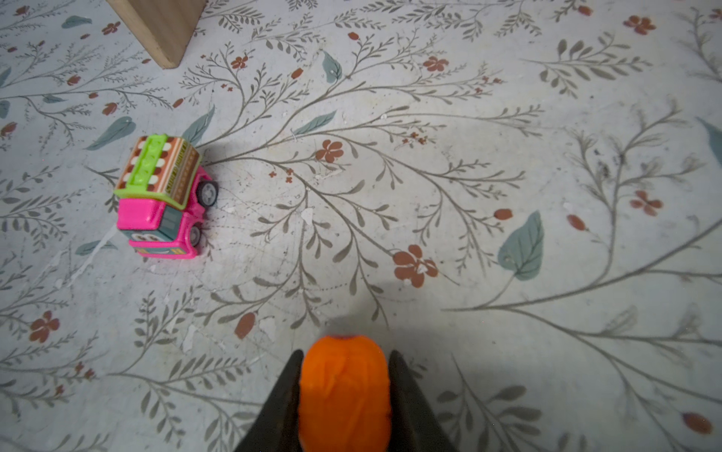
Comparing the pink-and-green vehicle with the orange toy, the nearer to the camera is the orange toy.
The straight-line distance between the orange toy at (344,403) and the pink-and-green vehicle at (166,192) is 10 centimetres.
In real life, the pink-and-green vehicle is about 6 centimetres long.
